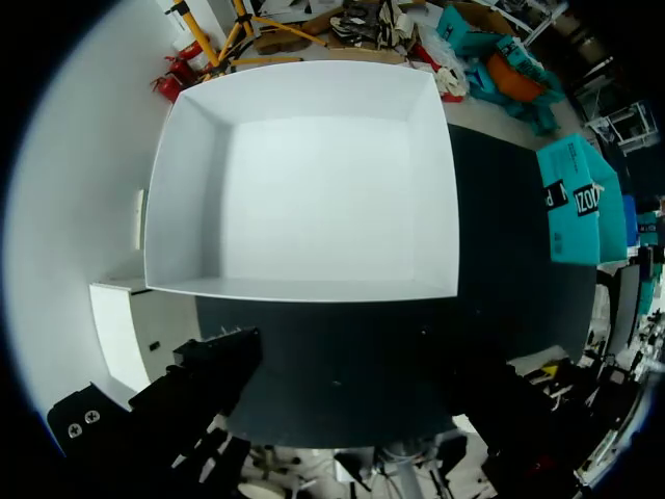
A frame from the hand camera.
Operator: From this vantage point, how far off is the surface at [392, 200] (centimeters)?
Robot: Close to 34.3 centimeters.
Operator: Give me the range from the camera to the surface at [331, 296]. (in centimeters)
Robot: I'd estimate 22.3 centimeters.
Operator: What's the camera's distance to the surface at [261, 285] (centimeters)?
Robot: 28.5 centimeters from the camera.
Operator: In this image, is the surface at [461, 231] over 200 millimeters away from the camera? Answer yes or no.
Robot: yes
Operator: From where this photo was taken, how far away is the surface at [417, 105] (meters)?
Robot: It's roughly 0.275 meters from the lens.
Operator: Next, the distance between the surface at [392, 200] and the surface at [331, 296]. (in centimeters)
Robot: Close to 20.2 centimeters.
